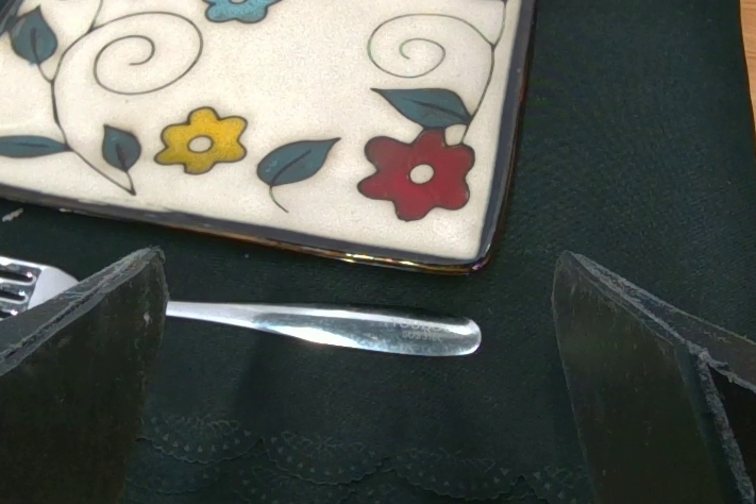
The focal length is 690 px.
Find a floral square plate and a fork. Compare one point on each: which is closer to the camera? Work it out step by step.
Floral square plate: pixel (245, 77), depth ≈ 27.3 cm
Fork: pixel (13, 282), depth ≈ 23.5 cm
Depths: 23.5 < 27.3
Answer: fork
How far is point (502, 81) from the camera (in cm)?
25.1
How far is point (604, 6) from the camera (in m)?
0.29
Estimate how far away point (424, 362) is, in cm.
21.3
